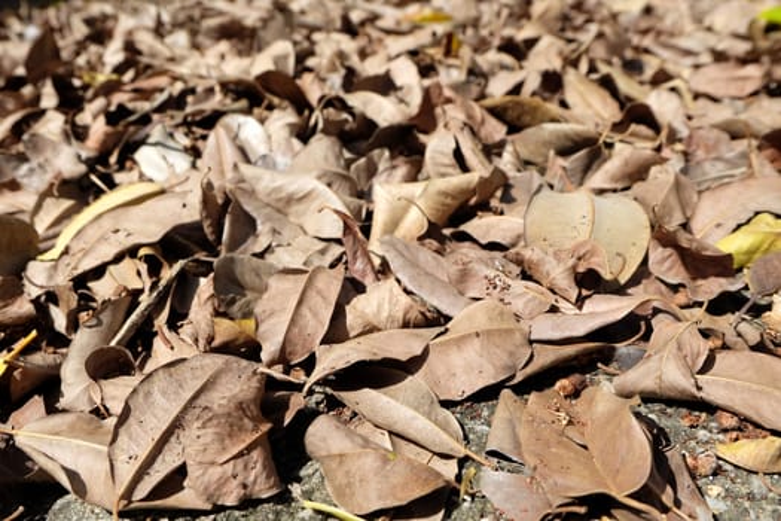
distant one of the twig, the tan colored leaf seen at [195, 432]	the twig
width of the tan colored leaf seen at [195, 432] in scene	0.066 m
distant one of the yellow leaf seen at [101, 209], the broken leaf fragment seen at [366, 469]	the yellow leaf
